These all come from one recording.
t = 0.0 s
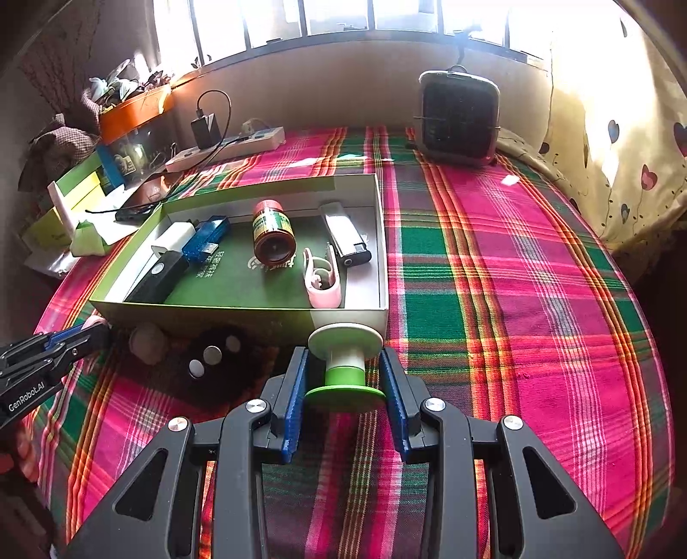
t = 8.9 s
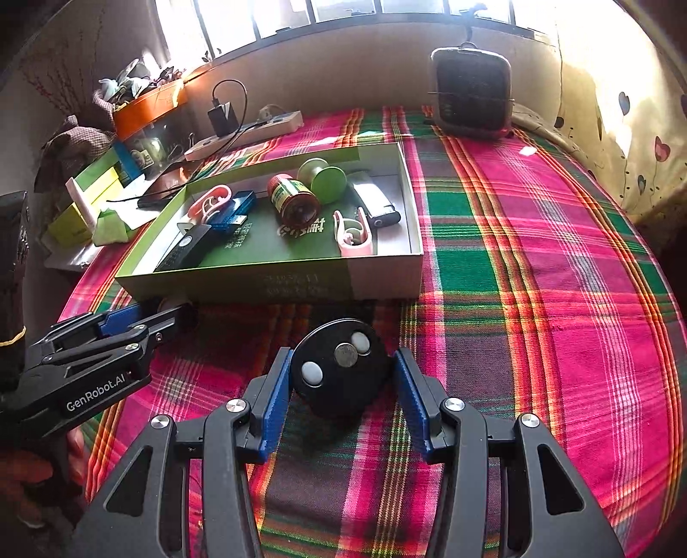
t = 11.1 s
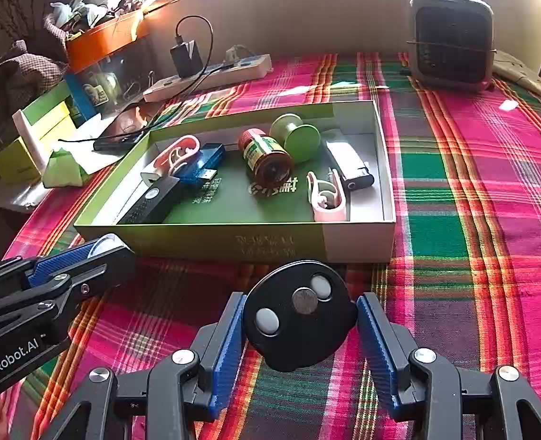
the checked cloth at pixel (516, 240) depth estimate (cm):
14.1
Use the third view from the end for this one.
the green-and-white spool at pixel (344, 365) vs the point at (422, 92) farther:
point at (422, 92)
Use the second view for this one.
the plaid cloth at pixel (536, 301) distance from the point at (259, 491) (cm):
18.5
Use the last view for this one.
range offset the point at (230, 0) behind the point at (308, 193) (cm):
28.4
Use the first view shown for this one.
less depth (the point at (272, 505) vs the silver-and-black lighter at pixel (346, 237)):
point at (272, 505)
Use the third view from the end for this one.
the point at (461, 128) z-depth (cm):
27.4
